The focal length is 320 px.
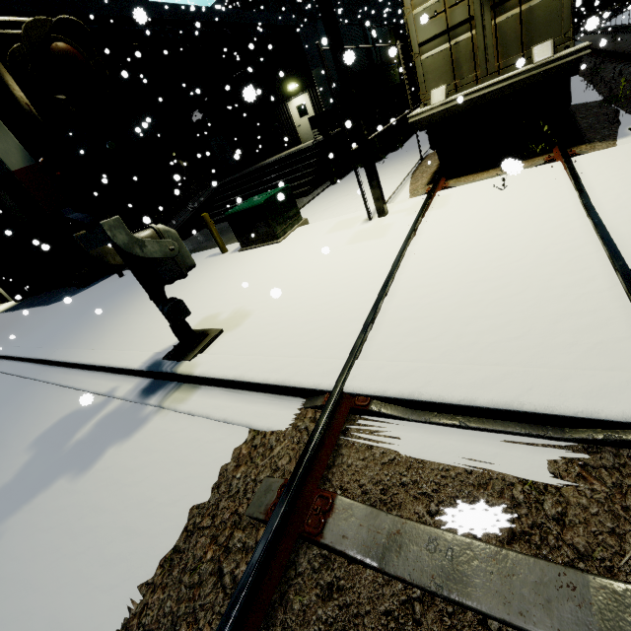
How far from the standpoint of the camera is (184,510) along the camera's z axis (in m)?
2.69

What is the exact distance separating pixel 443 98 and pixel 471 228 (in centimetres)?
350

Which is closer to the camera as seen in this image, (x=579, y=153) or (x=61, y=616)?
(x=61, y=616)

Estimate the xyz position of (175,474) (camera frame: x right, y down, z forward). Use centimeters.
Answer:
(-135, 154, 306)

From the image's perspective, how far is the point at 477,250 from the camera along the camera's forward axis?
387cm

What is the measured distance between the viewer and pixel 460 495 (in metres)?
1.93

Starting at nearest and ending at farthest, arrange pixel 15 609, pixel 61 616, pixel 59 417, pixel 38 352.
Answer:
pixel 61 616 < pixel 15 609 < pixel 59 417 < pixel 38 352

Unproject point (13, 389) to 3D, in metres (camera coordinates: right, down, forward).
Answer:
(-6.75, 1.66, 7.04)

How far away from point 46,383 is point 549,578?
843 centimetres

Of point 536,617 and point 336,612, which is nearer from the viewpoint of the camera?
point 536,617

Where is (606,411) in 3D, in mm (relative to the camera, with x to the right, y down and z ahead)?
(1665, 549, 1803)

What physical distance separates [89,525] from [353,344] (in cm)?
301

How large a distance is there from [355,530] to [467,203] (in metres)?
5.16

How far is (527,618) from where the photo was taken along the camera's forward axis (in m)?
1.40

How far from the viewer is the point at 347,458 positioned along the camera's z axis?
94.8 inches

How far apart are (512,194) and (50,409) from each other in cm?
835

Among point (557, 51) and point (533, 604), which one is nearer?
point (533, 604)

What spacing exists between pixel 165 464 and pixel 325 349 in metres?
2.02

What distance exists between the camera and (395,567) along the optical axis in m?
1.73

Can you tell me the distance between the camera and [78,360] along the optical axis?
6.07 meters

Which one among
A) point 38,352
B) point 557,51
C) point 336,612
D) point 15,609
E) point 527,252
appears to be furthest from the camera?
point 38,352

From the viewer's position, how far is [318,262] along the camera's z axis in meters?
5.59

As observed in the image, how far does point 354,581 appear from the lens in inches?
69.9
